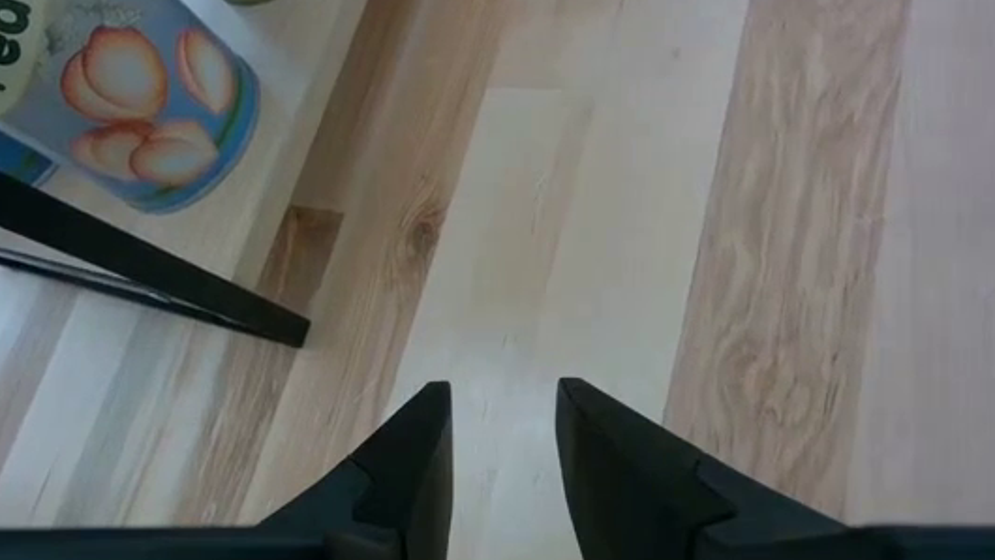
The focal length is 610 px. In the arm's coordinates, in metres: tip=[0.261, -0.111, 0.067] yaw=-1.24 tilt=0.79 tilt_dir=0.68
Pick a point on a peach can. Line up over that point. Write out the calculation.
Peach can: pixel (51, 40)
Where the gripper would land: (571, 460)
Error right in the picture ≈ -0.104 m
Error up in the picture ≈ 0.093 m
Picture right, in the arm's axes = (cos(yaw), sin(yaw)) = (cos(-1.24), sin(-1.24)) = (0.325, -0.946)
Picture up, in the arm's axes = (-sin(yaw), cos(yaw)) = (0.946, 0.325)
Move = error right · picture right + error up · picture up = -0.104 · (0.325, -0.946) + 0.093 · (0.946, 0.325) = (0.054, 0.129) m
Goal = tip + move = (0.261, -0.111) + (0.054, 0.129) = (0.315, 0.018) m
Distance to move = √(0.054² + 0.129²) = 0.140 m
Lined up before moving (within 0.02 m)? 0.140 ≥ 0.02, so no
